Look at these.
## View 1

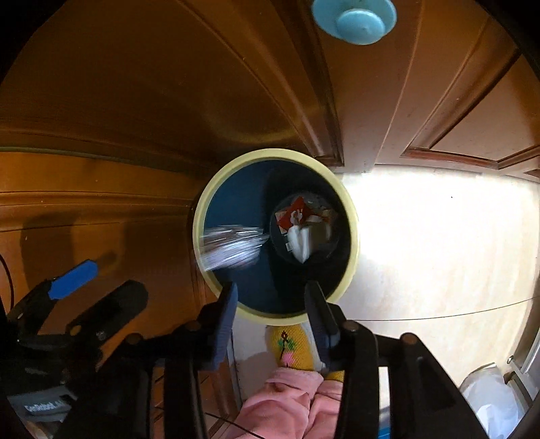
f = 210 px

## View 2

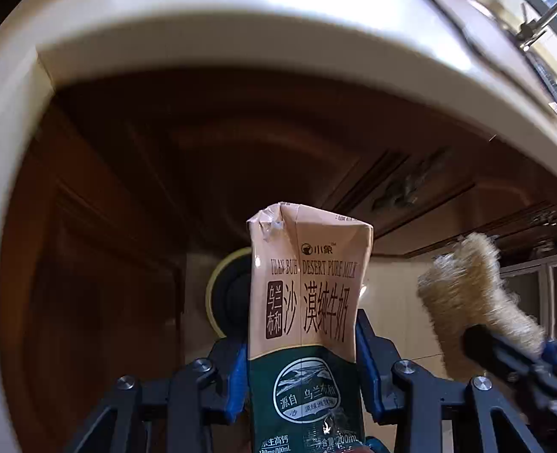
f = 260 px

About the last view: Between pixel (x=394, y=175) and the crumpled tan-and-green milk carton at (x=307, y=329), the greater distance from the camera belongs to pixel (x=394, y=175).
